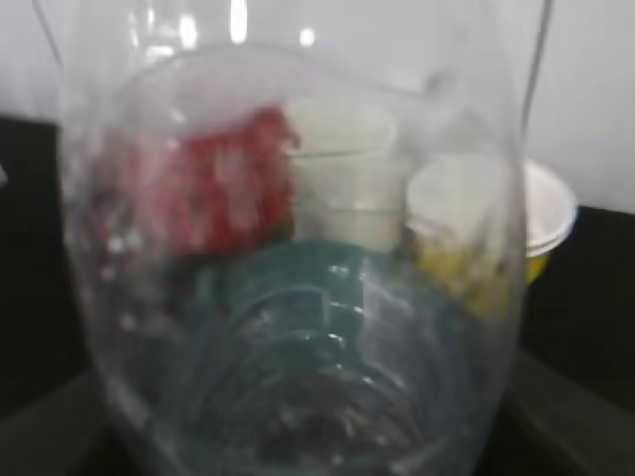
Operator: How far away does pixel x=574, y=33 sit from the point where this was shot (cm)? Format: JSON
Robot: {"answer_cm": 33.5}
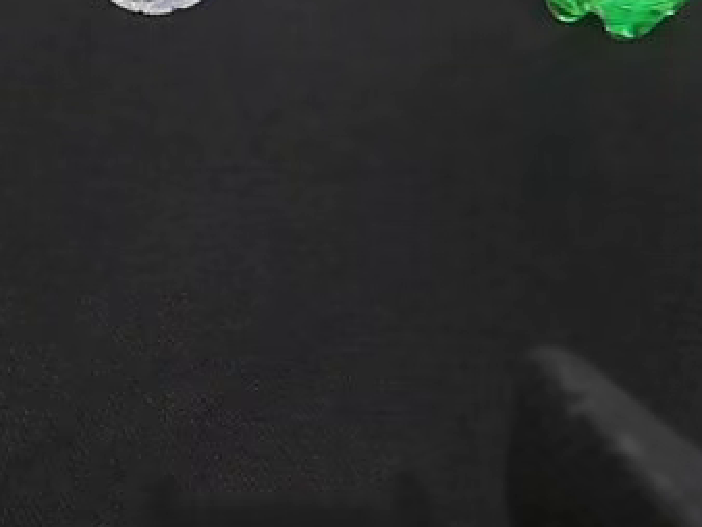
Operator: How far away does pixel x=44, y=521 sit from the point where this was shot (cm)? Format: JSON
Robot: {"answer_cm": 27.4}
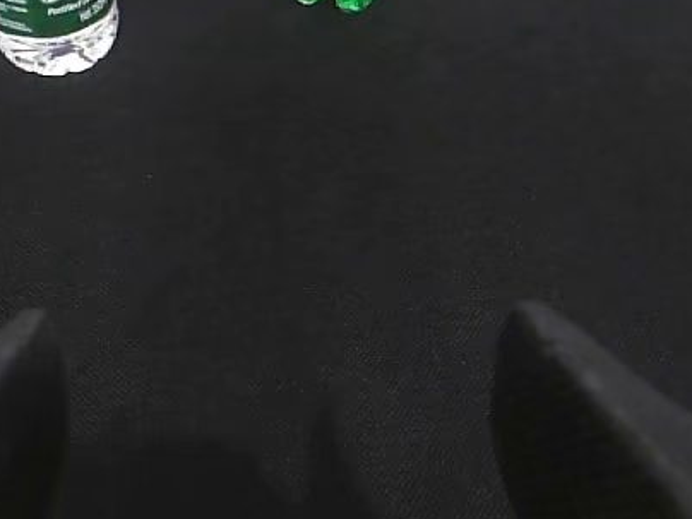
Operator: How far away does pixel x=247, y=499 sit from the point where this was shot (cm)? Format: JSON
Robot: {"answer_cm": 26.9}
